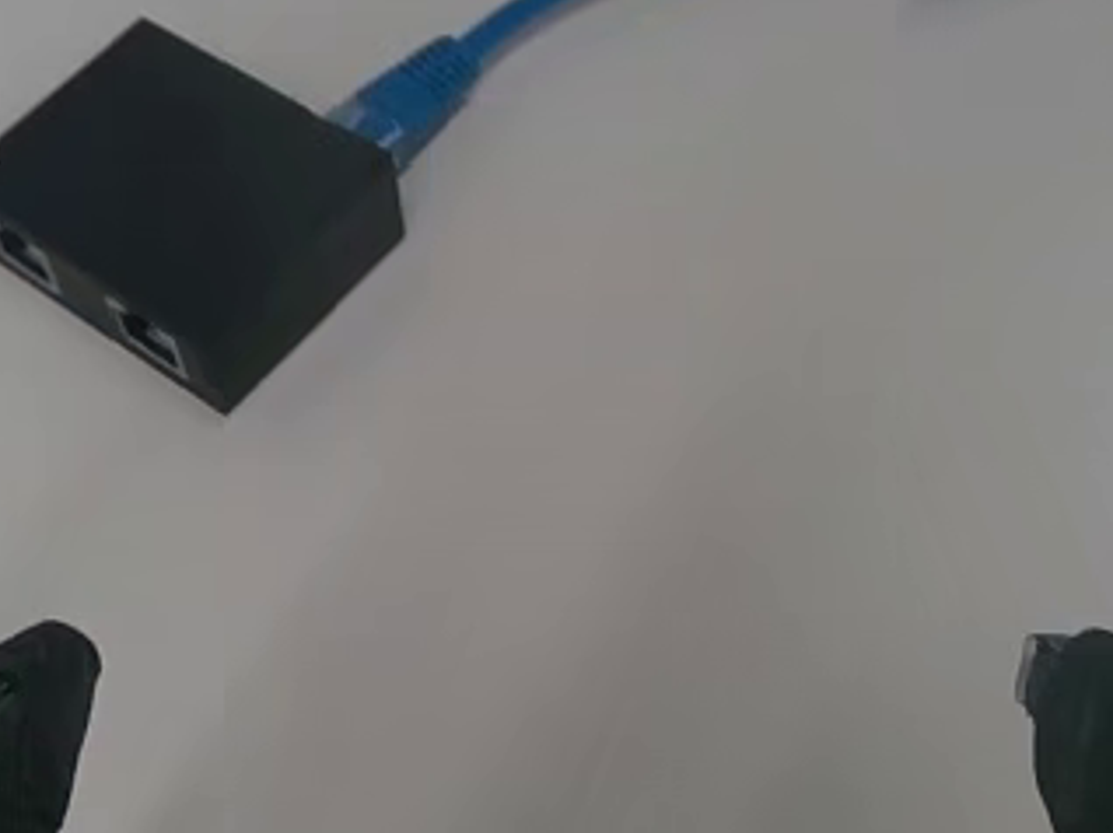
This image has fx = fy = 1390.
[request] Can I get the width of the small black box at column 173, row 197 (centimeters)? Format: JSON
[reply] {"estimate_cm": 5.6}
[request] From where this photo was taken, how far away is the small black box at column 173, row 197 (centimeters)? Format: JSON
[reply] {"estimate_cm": 20.7}
